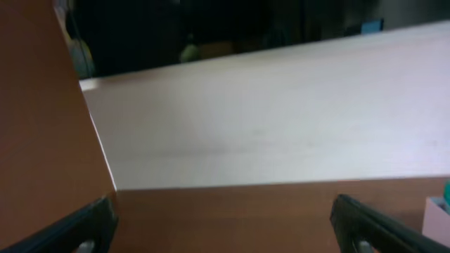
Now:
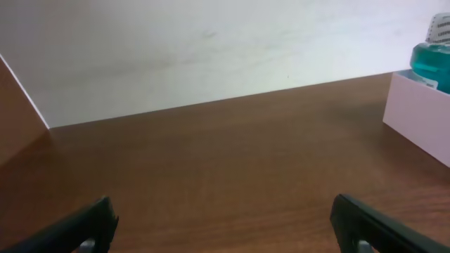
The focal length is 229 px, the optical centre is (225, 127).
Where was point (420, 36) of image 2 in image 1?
out of view
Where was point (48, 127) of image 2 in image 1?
[116, 189]
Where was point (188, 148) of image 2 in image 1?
[235, 236]
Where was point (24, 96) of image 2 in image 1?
[105, 163]
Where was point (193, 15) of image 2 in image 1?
[247, 116]
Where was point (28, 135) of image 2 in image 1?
[102, 196]
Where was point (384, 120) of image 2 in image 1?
hidden
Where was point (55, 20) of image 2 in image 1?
[141, 111]
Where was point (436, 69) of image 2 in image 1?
out of view
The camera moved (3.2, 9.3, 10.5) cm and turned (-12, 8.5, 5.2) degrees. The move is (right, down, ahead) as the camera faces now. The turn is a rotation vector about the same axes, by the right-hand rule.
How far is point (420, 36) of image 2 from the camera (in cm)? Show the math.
Same point in image 1: out of view, so can't triangulate
Depth by eye ≈ 55.2 cm
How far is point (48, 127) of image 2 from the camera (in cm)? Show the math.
Same point in image 1: (116, 189)
Lens distortion: small
Corrected for the turn = (116, 189) rotated by (12, -8.5, -5.2) degrees = (81, 154)
Shift in x = 81 - 48 = 33 px
Pixels from centre = 81 - 225 = -144 px
Depth = (focal length × move right - pixels from centre × move ahead) / shift = (229 × 3.2 - (-144) × 10.5) / 33 = (732.8 - (-1512)) / 33 = 2244.8 / 33 = 68.0 cm
